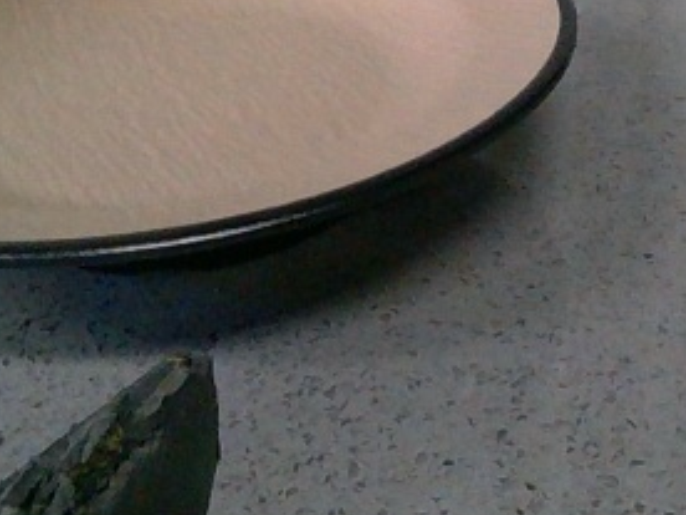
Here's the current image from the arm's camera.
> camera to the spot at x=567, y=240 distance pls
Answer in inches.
10.2 inches
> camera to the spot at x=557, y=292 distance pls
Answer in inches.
9.5 inches
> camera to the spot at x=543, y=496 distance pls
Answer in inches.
7.6 inches
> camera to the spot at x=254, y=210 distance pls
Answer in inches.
8.0 inches
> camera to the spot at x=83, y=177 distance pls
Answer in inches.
11.1 inches
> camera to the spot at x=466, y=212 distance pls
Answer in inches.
10.8 inches
